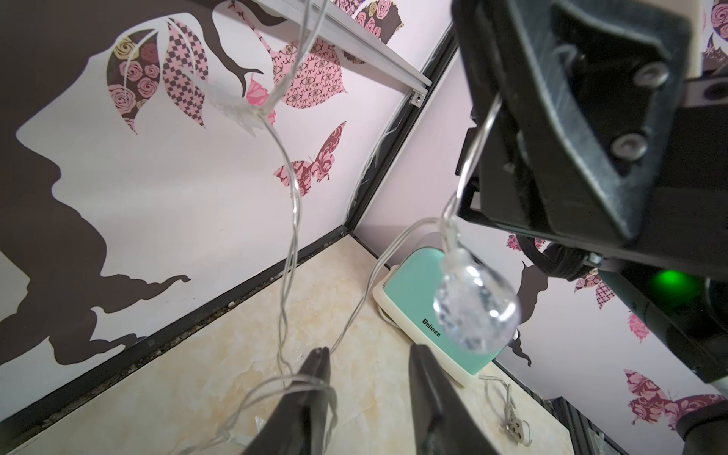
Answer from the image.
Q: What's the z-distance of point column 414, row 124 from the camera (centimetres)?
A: about 69.5 cm
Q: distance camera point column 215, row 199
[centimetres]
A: about 34.5 cm
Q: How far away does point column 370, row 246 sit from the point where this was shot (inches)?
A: about 33.3 in
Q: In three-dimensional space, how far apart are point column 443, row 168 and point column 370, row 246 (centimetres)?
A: about 33.0 cm
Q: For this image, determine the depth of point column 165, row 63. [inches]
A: about 8.2 in
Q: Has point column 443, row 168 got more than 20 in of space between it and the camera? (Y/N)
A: Y
